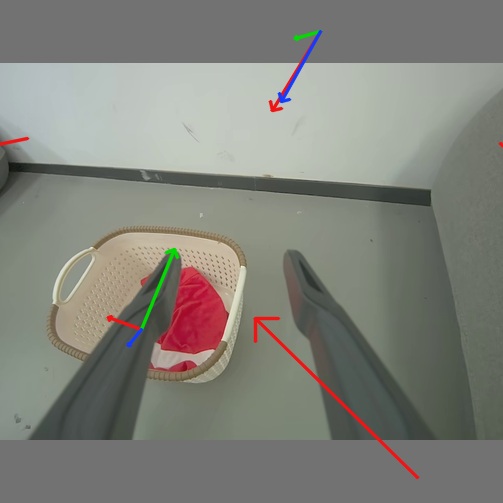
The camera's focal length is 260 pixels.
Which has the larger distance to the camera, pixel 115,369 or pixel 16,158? Pixel 16,158
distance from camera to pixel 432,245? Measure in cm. 55.5cm
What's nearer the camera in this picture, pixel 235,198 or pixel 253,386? Pixel 253,386
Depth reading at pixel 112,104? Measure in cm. 57.6cm
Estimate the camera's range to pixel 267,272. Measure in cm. 54.4cm
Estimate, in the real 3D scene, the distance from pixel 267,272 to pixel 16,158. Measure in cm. 102.2cm
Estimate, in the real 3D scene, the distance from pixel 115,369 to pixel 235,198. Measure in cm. 64.8cm
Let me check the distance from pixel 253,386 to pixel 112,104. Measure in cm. 68.0cm
